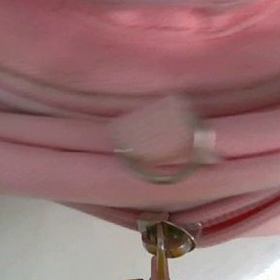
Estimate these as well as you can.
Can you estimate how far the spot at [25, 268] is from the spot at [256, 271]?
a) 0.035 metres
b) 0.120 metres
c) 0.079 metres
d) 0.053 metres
b) 0.120 metres
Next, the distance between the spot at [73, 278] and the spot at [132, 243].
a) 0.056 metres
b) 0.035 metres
b) 0.035 metres
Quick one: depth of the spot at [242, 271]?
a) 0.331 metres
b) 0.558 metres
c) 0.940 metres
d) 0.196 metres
d) 0.196 metres
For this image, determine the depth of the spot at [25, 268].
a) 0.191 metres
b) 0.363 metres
a) 0.191 metres
